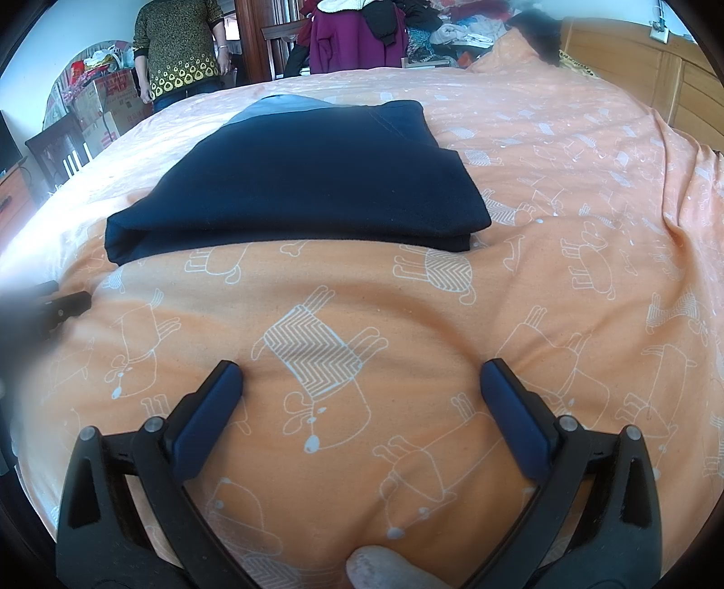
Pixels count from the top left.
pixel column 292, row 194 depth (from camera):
143 mm
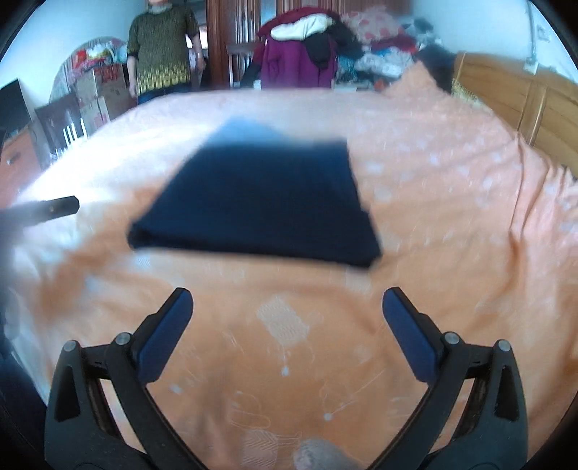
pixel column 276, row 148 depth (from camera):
336 mm
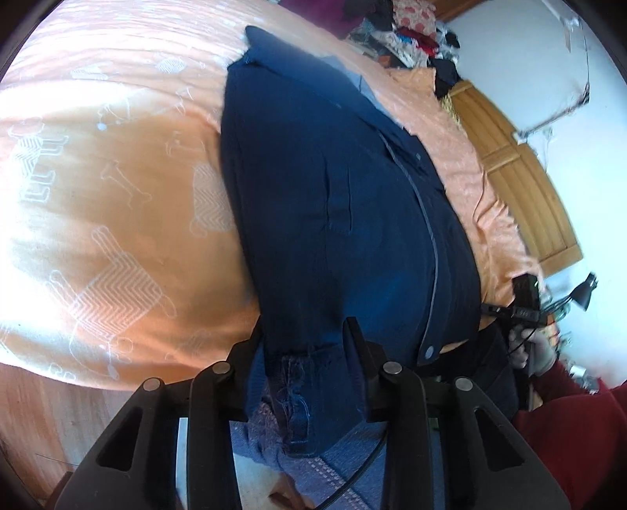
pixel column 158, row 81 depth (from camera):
103 mm
